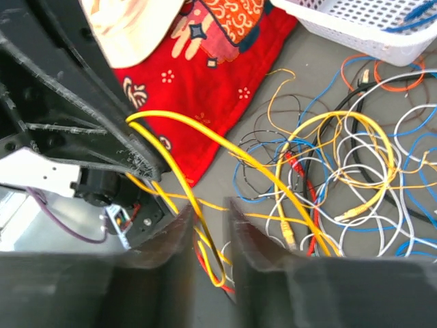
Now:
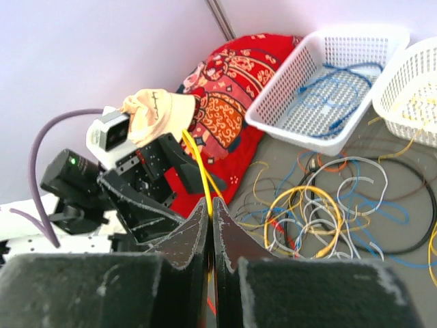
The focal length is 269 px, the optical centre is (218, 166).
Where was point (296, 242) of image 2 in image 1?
[319, 191]
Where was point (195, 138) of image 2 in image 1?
[191, 26]
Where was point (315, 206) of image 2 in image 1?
[357, 144]
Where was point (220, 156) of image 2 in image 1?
[227, 56]
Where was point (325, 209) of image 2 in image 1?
[371, 149]
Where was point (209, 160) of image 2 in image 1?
[210, 63]
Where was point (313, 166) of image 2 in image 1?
[364, 81]
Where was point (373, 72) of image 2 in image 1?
out of view
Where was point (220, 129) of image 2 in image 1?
[229, 13]
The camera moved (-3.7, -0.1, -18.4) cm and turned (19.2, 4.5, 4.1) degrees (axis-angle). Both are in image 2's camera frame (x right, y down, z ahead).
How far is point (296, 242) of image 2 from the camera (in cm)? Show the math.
Same point in image 1: (319, 191)
Lens distortion: small
Without the rotation = (319, 191) rotated by (-19.2, -4.5, -4.1) degrees = (308, 279)
Shift in y = 279 - 242 = 37 px
Pixels from centre = 279 - 166 = 113 px
Depth = (focal length * move down - pixels from centre * move ahead) / shift = (269 * (-0.1) - 113 * (-18.4)) / 37 = (-26.9 - (-2079.2)) / 37 = 2052.3 / 37 = 55.5 cm
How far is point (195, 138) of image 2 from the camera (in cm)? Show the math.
Same point in image 1: (191, 26)
Lens distortion: small
Without the rotation = (191, 26) rotated by (-19.2, -4.5, -4.1) degrees = (167, 129)
Shift in x = 167 - 195 = -28 px
Pixels from centre = 167 - 218 = -51 px
Depth = (focal length * move right - pixels from centre * move ahead) / shift = (269 * (-3.7) - (-51) * (-18.4)) / (-28) = (-995.3 - 938.4) / (-28) = -1933.7 / (-28) = 69.1 cm
